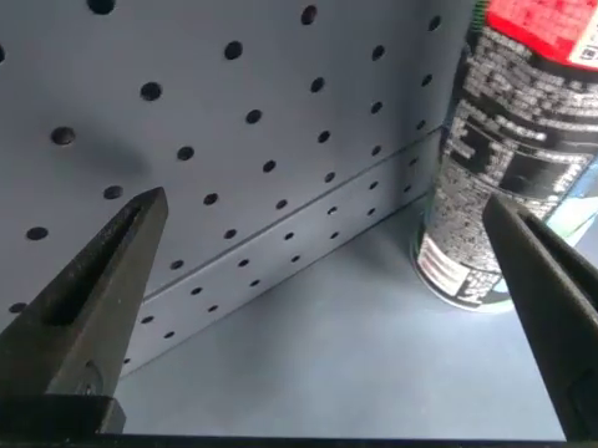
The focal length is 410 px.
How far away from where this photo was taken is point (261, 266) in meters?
0.202

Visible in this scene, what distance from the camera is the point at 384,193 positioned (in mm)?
217

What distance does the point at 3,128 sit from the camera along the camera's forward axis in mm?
92

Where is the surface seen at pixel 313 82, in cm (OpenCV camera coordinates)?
(0.5, -4.8, 13.9)

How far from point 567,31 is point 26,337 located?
14.1 cm

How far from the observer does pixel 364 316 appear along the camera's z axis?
21.5 cm

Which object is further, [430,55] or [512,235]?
[430,55]

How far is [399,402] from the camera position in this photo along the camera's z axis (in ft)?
0.633

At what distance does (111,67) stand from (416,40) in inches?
4.17

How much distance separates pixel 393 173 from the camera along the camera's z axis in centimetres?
20.7

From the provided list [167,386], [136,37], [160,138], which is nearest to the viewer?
[136,37]

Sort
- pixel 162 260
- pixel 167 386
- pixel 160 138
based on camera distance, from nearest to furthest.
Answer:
pixel 160 138 → pixel 162 260 → pixel 167 386

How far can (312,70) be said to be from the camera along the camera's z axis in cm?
13.2

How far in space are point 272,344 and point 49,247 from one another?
0.122m

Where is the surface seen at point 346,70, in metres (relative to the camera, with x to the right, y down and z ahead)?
(0.016, -0.053, 0.140)

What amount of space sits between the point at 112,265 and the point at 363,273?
158 mm

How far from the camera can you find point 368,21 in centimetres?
13.0

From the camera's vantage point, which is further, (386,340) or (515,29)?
(386,340)

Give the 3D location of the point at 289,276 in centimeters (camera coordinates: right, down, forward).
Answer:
(-0.5, 3.0, 22.7)

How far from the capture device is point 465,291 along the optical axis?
0.653 ft

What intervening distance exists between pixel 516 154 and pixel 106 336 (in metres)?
0.131

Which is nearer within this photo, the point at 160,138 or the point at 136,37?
the point at 136,37

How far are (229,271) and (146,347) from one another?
58mm
